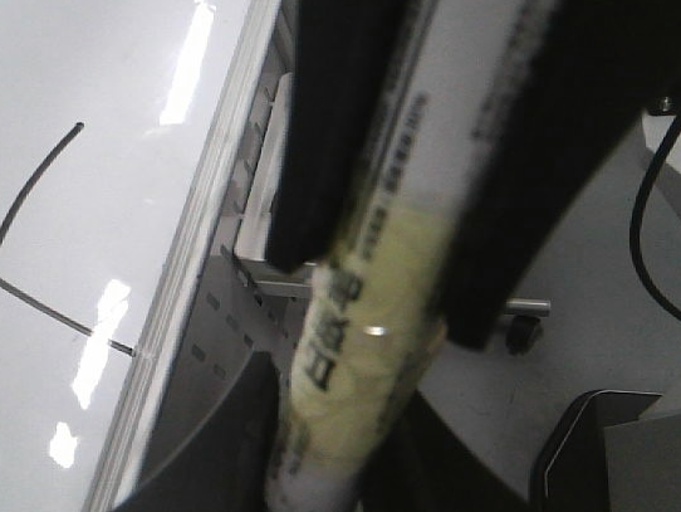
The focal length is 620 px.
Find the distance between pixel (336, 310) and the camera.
8.0 centimeters

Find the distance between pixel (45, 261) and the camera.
28.7 centimeters

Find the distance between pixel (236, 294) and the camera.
49.7 centimeters

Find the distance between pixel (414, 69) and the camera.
6.6 centimeters

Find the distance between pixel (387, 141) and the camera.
6.9 centimeters

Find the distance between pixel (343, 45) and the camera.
6.7 centimeters

